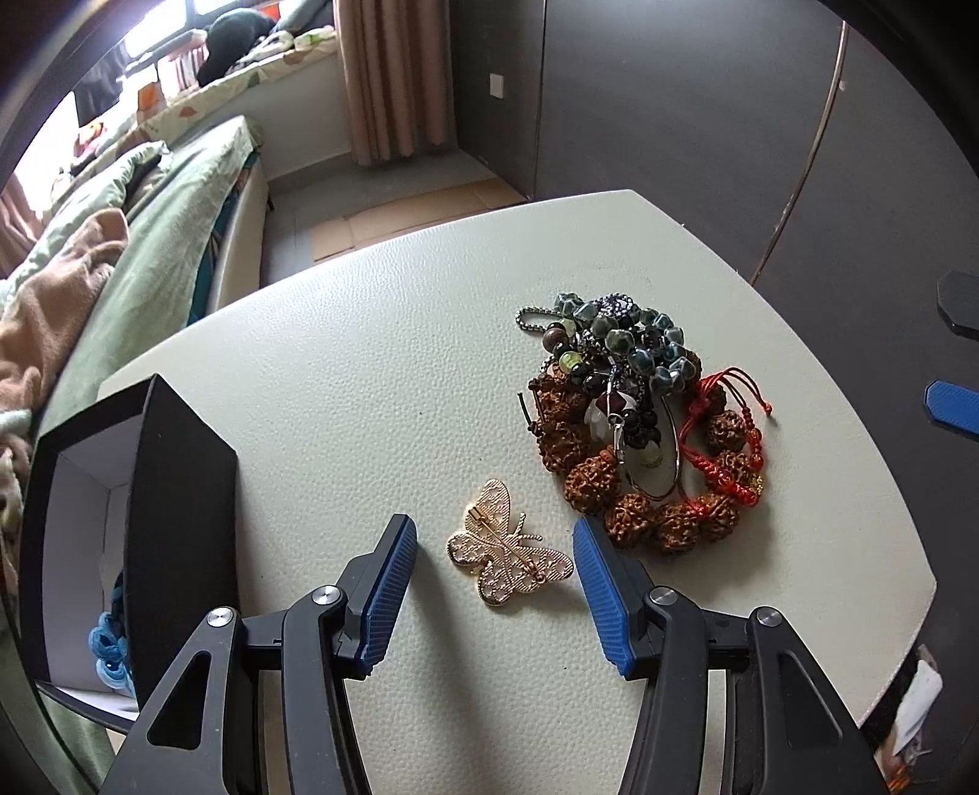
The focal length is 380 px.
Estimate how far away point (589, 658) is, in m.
0.101
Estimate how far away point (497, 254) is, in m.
0.196
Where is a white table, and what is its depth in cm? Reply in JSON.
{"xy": [398, 367], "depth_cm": 15.8}
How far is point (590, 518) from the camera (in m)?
0.110
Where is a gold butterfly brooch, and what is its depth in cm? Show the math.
Position in the image: (508, 551)
Edges: (464, 509), (536, 589)
Apparent size = sqrt((536 - 464)**2 + (589 - 509)**2) = 108 px
Real size ~ 3.5 cm
Depth = focal length * real size / apparent size = 380 * 3.5 / 108 = 12.3 cm
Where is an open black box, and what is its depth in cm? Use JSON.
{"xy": [178, 490], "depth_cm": 9.0}
